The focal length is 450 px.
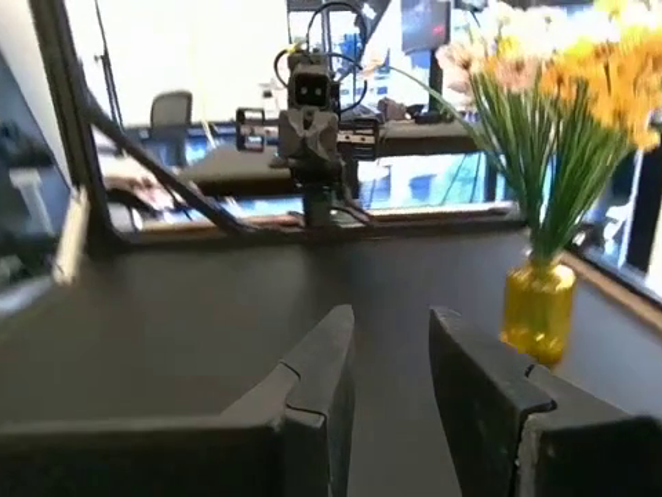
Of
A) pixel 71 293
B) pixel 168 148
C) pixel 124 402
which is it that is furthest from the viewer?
pixel 168 148

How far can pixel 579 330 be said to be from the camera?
463 mm

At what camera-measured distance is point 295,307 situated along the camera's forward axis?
545 mm

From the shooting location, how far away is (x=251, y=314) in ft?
1.745

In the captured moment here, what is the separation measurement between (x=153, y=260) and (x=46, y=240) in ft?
0.726

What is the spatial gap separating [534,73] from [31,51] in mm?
3662

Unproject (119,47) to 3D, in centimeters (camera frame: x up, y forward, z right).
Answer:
(134.7, 310.0, -141.6)

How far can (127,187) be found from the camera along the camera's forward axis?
2.499 meters

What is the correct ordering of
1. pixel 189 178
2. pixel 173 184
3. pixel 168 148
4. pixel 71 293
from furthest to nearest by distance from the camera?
pixel 168 148 > pixel 189 178 > pixel 173 184 > pixel 71 293

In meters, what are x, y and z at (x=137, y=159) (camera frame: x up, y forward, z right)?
(0.141, 0.731, -0.305)

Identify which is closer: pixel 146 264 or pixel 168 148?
pixel 146 264

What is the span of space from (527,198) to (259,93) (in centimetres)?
312.0

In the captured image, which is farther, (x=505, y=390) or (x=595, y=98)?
(x=595, y=98)

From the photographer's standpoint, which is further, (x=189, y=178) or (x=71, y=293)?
(x=189, y=178)

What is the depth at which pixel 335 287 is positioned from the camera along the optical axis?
0.592 m

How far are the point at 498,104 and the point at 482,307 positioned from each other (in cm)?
25.4

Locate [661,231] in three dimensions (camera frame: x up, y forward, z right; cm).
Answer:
(9.2, 227.2, 176.4)

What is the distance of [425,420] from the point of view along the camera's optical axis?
0.352 metres

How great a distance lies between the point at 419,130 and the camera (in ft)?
3.638

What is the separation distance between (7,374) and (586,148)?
21.44 inches

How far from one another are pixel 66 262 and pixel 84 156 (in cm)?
17.0

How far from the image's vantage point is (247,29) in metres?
3.086

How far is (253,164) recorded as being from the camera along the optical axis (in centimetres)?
115.2
